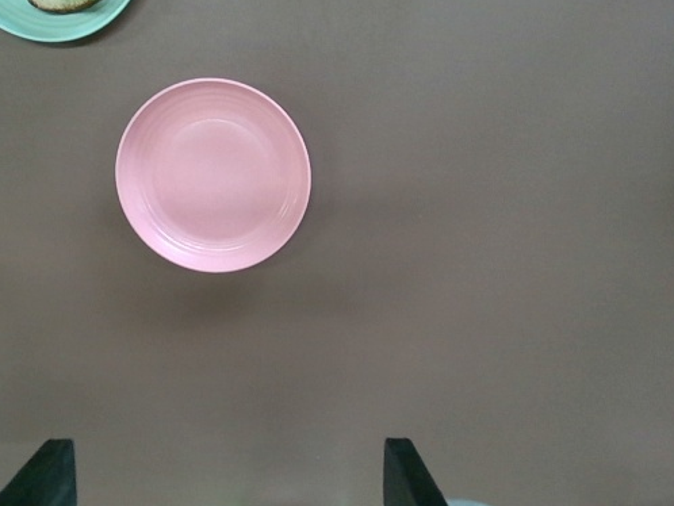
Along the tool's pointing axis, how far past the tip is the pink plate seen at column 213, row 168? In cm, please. 40.0cm along the approach axis.
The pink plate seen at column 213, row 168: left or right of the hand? Pretty sure it's left.
